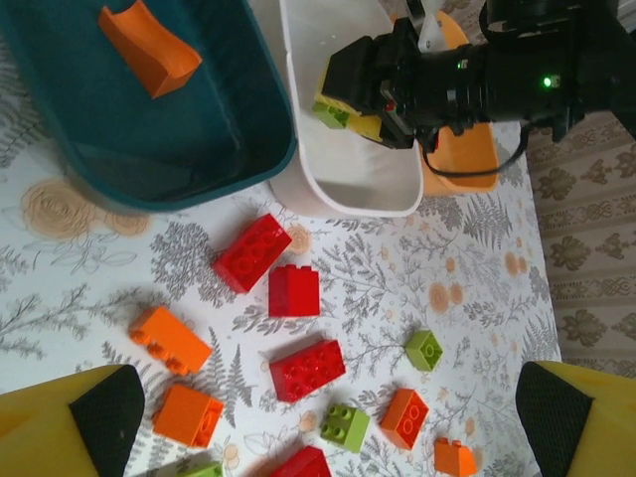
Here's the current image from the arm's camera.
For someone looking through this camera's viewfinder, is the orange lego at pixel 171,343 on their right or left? left
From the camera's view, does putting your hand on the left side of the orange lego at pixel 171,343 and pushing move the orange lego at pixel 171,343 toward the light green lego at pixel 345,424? yes
